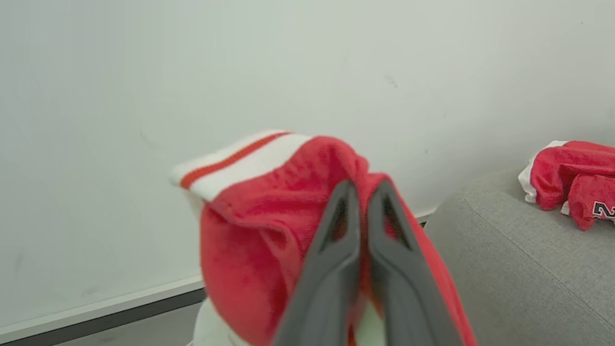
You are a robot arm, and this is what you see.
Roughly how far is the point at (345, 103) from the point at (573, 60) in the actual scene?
655 millimetres
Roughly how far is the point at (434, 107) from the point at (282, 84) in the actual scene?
351 millimetres
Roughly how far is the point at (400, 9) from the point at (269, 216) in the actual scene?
645 millimetres
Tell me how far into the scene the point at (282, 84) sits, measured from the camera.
648 millimetres
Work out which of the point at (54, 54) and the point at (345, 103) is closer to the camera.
the point at (54, 54)
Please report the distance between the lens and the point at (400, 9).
655 millimetres
